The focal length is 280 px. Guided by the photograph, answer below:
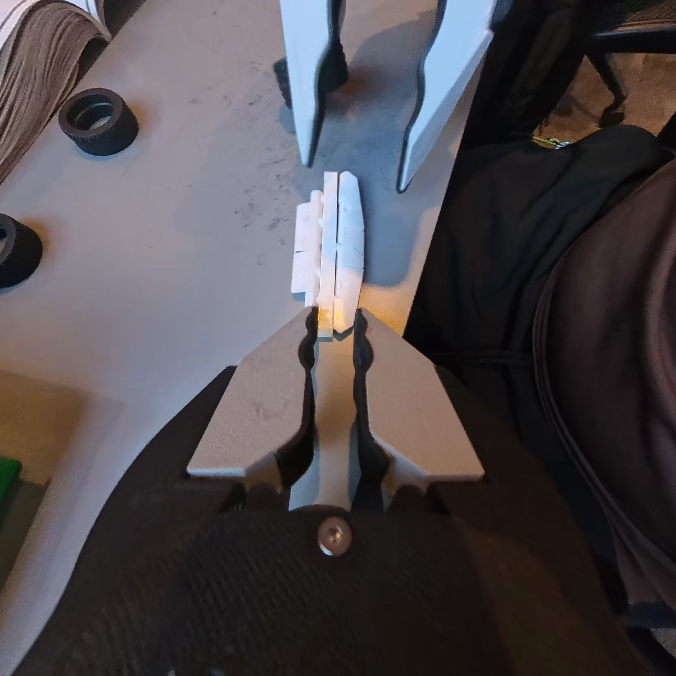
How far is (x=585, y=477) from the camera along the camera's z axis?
7.71 inches

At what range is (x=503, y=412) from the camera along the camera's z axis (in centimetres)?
23.7

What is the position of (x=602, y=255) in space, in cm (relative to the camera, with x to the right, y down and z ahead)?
(18.0, -5.6, 19.3)

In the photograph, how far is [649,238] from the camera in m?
0.169

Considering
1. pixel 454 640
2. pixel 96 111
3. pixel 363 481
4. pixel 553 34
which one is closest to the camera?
pixel 454 640

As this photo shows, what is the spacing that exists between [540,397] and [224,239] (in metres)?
0.255

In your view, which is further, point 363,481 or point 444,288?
point 444,288

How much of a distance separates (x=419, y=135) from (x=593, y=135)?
9.87 inches

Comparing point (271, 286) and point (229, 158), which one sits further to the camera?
point (229, 158)

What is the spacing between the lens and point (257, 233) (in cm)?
17.1

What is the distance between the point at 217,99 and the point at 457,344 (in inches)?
10.80

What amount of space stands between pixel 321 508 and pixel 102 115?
0.951 feet

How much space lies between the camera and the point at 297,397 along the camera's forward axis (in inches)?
3.26

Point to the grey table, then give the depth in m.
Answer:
(164, 256), 0.169 m

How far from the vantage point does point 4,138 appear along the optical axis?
18.3cm

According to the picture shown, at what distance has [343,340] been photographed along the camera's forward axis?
15.2 cm

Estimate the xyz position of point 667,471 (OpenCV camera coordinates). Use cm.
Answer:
(17.1, 7.0, 14.7)

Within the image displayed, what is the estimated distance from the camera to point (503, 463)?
66mm
